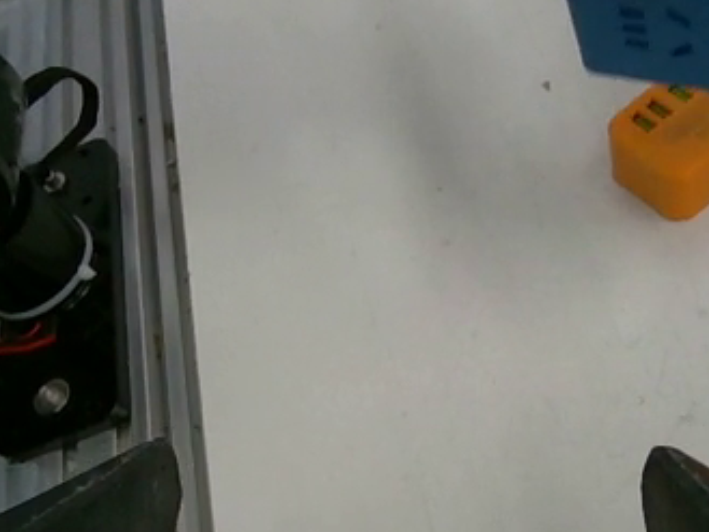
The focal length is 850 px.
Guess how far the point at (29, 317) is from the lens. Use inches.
17.7 in.
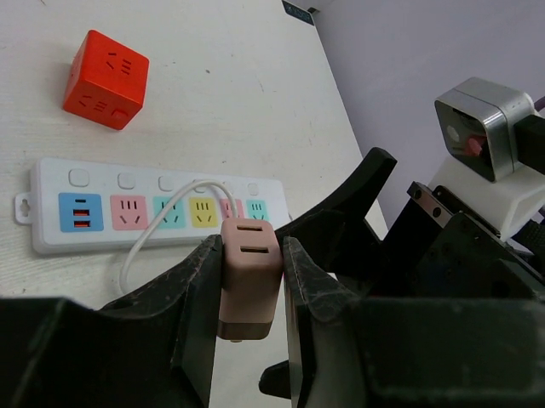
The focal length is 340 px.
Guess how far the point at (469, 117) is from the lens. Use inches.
6.1 in.
